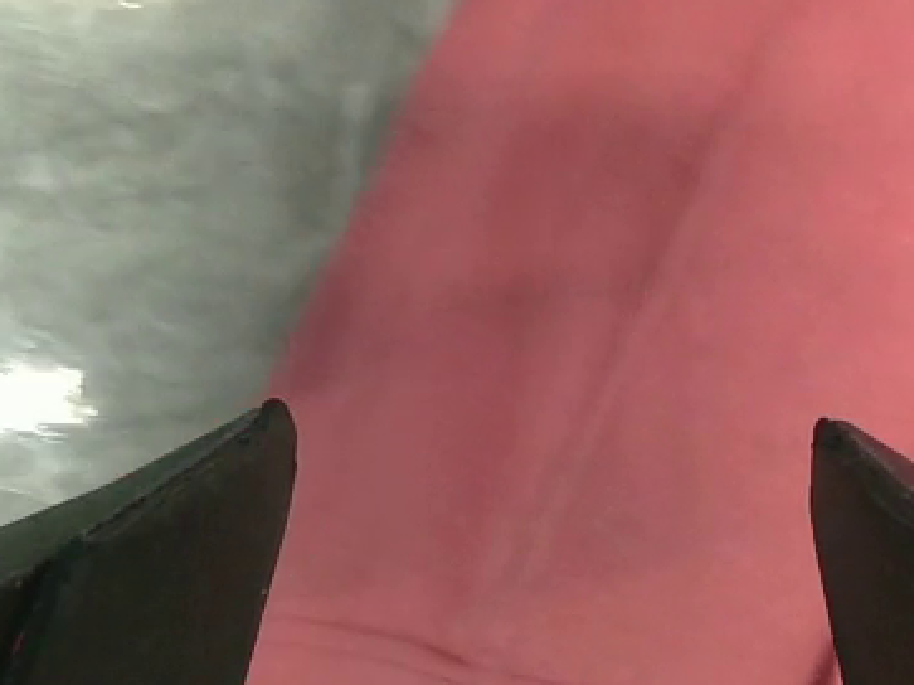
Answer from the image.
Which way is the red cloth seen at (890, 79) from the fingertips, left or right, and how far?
right by 8.6 cm
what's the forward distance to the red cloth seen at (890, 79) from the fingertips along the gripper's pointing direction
14.1 cm
